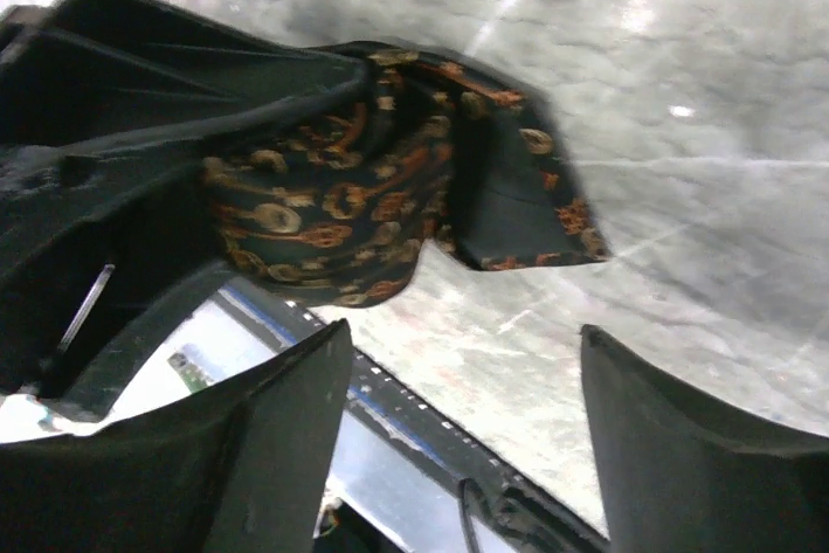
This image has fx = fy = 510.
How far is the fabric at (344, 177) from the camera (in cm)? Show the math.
Physical span ≈ 9.5 cm
Edges: (209, 203), (556, 137)
Apparent span = sqrt((556 - 209)^2 + (203 - 137)^2) = 353 px
Depth = focal length * physical span / apparent span = 510 * 9.5 / 353 = 13.7 cm
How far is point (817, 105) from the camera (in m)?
0.103
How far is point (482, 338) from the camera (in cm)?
24.0
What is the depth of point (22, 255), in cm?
11.5
